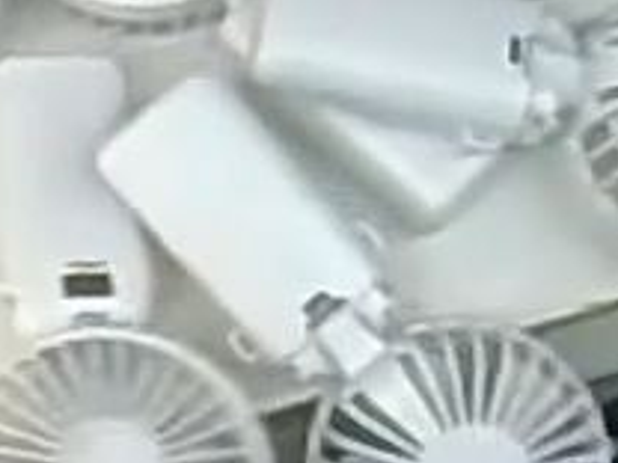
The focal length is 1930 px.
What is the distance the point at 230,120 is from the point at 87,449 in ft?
0.33

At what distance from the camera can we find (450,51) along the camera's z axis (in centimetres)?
56.6

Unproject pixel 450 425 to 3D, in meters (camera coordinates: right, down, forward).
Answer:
(0.040, 0.055, 0.548)

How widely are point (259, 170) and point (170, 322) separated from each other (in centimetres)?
5.4

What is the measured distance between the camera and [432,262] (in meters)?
0.65

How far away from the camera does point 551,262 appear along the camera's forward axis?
0.64 metres

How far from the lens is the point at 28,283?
56.0 centimetres

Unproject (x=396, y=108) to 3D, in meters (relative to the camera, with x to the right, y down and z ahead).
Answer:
(0.026, -0.036, 0.568)

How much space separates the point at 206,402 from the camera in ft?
1.79

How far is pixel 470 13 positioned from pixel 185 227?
0.347 feet

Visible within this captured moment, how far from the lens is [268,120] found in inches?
22.50

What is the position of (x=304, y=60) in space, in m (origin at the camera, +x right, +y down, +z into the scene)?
(-0.001, -0.050, 0.561)

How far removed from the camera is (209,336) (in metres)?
0.57

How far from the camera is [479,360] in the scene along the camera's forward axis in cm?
55.2

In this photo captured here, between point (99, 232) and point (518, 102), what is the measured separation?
0.420ft

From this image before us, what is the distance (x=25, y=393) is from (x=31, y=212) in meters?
0.06

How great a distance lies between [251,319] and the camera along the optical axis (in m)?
0.55
